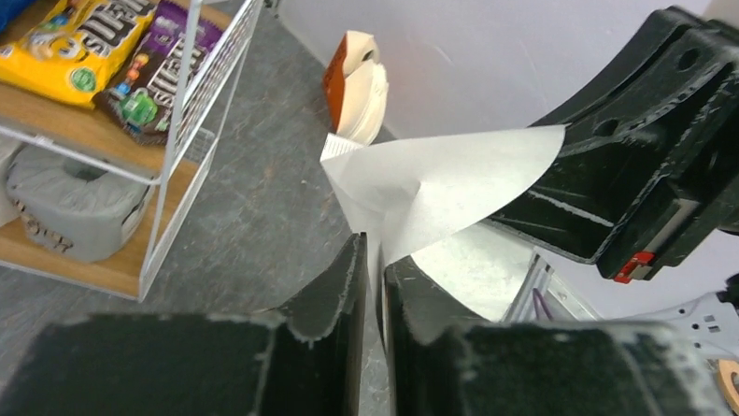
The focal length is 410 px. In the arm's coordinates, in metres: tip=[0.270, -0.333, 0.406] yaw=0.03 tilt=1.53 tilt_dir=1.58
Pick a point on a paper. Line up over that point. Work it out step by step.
Paper: at (418, 187)
Going straight down, the gripper lands at: (374, 243)
Error right in the picture ≈ 0.004 m
Error up in the picture ≈ 0.011 m
Picture right, in the arm's axes = (cos(yaw), sin(yaw)) = (cos(0.03), sin(0.03)) = (1.000, 0.030)
Picture up, in the arm's axes = (-sin(yaw), cos(yaw)) = (-0.030, 1.000)
Move = error right × picture right + error up × picture up = 0.004 × (1.000, 0.030) + 0.011 × (-0.030, 1.000) = (0.004, 0.011) m
New position = tip + move = (0.270, -0.333) + (0.004, 0.011) = (0.274, -0.322) m
Distance to move = √(0.004² + 0.011²) = 0.012 m
Lined up to begin with (within 0.02 m)? 0.012 < 0.02, so yes
